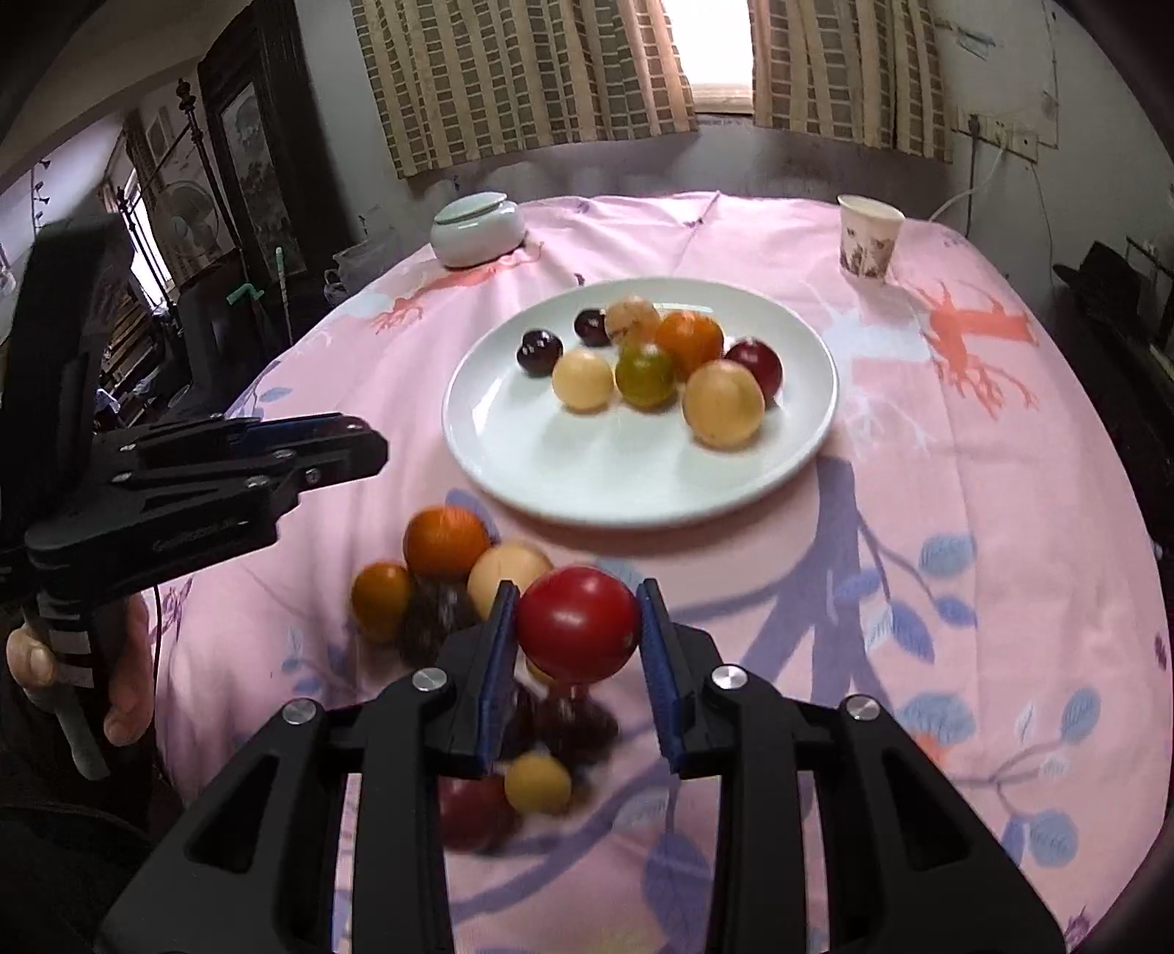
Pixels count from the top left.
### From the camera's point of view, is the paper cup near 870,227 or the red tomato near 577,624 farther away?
paper cup

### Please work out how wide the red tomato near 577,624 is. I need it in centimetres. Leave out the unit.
3.0

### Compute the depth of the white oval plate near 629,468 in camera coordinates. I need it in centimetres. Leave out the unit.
25.4

